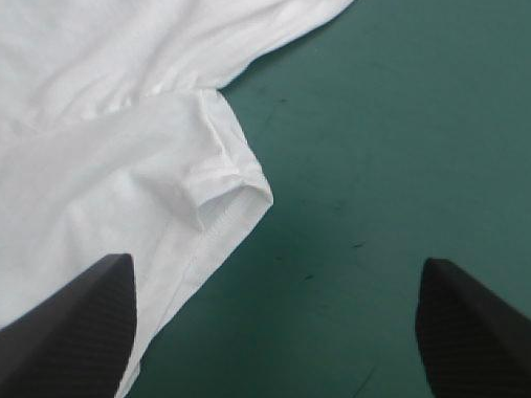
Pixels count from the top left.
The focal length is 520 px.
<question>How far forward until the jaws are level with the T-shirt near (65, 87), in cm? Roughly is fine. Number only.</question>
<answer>17</answer>
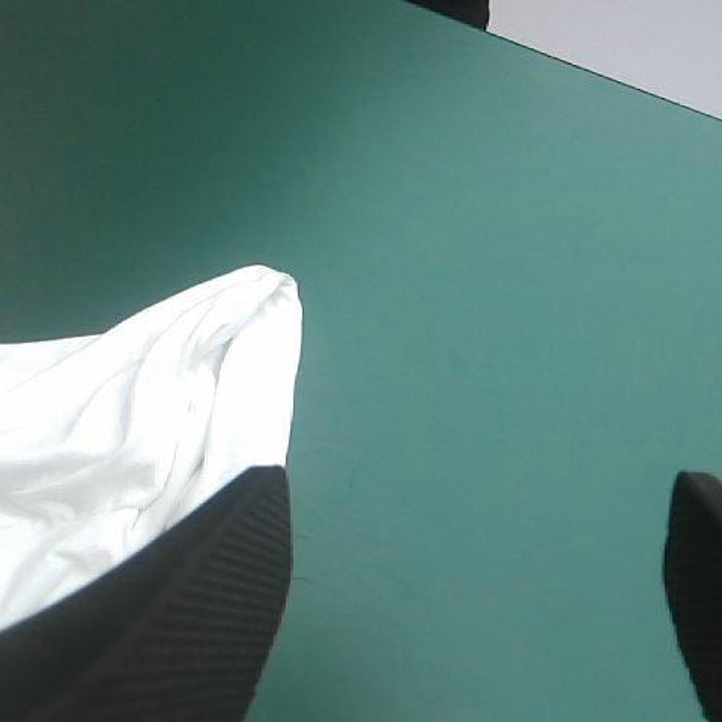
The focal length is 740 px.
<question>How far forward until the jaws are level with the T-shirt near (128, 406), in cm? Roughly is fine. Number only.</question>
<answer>26</answer>
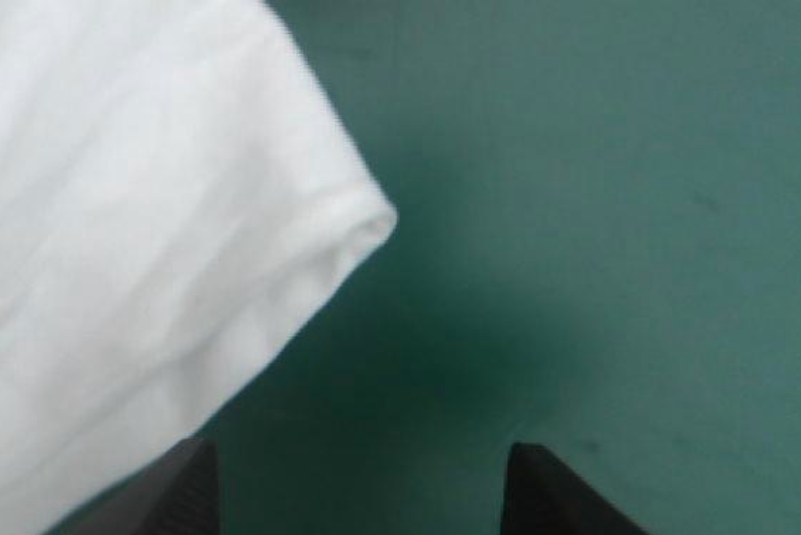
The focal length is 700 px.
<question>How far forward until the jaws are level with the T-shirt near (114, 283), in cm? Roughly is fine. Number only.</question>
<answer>4</answer>
